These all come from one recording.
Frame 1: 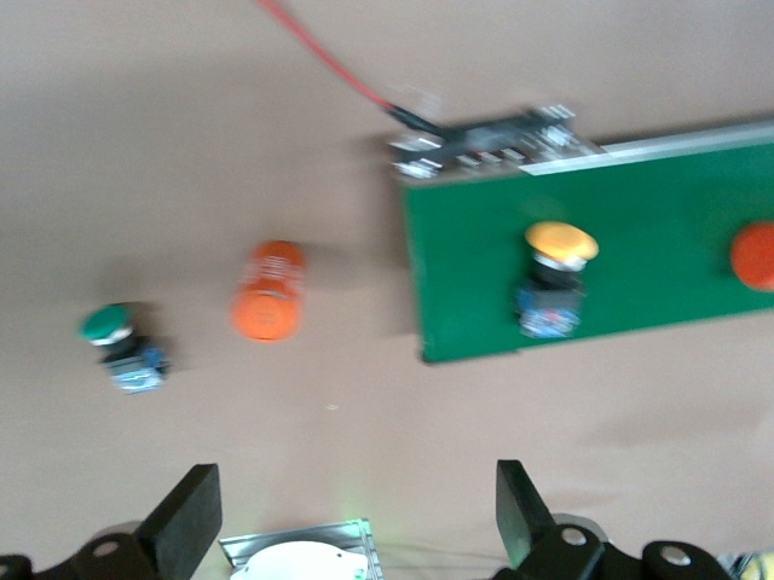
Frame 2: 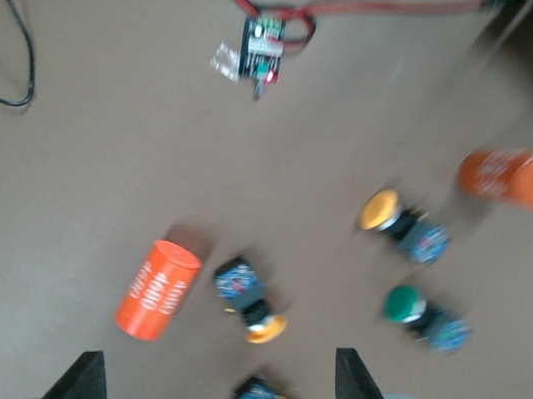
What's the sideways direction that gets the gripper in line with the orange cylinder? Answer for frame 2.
left

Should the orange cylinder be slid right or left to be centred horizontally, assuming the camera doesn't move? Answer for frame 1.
right

